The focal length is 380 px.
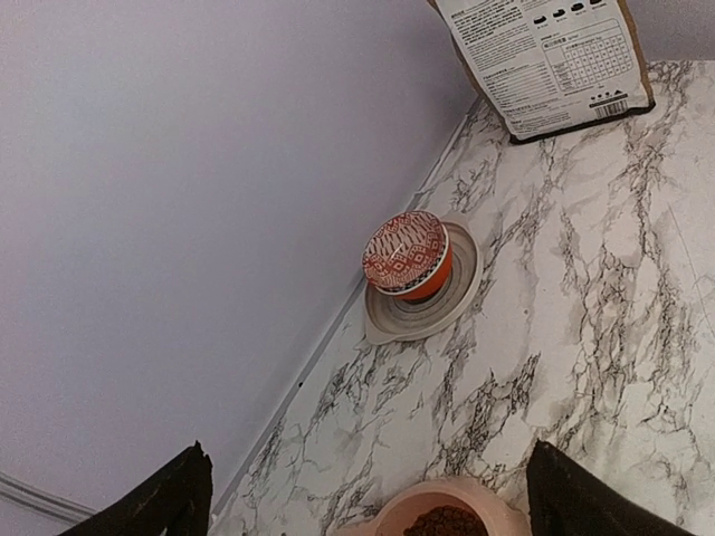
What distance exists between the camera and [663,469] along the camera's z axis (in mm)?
221

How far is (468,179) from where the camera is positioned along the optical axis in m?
0.600

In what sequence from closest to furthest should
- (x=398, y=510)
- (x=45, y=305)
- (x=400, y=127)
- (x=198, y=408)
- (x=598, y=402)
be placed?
(x=598, y=402) < (x=398, y=510) < (x=45, y=305) < (x=198, y=408) < (x=400, y=127)

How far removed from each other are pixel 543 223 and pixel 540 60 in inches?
8.91

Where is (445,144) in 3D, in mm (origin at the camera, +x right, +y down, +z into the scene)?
(158, -258, 700)

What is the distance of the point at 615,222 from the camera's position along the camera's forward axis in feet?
1.244

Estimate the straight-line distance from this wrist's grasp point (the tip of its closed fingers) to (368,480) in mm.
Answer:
370

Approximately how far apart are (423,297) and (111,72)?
1.723 ft

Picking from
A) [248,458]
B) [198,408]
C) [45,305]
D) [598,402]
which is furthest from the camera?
[248,458]

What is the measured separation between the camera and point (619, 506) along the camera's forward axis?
55 millimetres

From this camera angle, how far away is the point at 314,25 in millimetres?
512

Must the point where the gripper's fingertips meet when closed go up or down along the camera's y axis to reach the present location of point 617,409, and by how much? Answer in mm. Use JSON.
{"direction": "down", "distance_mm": 70}

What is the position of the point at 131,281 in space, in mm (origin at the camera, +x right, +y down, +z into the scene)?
(-314, 8, 442)

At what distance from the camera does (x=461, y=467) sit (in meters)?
0.350

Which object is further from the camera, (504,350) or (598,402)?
(504,350)

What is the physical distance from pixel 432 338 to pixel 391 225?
16.5 centimetres

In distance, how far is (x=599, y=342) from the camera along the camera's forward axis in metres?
0.326

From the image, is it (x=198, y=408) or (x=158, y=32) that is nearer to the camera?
(x=158, y=32)

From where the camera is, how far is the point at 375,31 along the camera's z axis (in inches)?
22.73

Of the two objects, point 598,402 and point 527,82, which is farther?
point 527,82

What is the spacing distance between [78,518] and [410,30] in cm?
104.6

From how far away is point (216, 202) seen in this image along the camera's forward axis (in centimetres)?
49.3

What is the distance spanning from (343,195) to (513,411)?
1.368 feet

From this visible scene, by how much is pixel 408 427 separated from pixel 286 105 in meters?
0.477

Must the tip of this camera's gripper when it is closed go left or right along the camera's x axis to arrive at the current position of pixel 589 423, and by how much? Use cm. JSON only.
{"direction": "right", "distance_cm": 20.8}

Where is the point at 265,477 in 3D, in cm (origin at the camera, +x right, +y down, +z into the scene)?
(-15.4, 31.2, 51.4)

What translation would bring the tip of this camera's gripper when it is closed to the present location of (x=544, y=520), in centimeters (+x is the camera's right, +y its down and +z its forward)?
(4.7, 1.2, -1.5)
